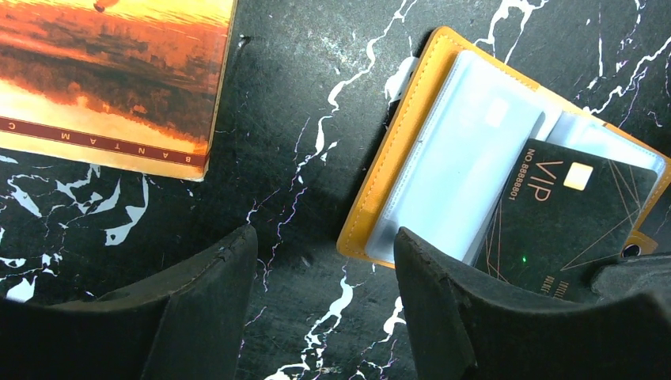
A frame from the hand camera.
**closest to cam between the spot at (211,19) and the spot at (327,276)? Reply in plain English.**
The spot at (211,19) is nearer the lens.

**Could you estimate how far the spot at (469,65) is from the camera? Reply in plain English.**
Looks like 5.4 inches.

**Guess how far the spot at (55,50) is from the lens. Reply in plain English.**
Depth: 3.9 inches.

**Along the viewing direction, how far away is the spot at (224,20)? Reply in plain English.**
Close to 4.2 inches.

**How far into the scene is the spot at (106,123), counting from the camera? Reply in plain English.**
The camera is 4.2 inches from the spot at (106,123).

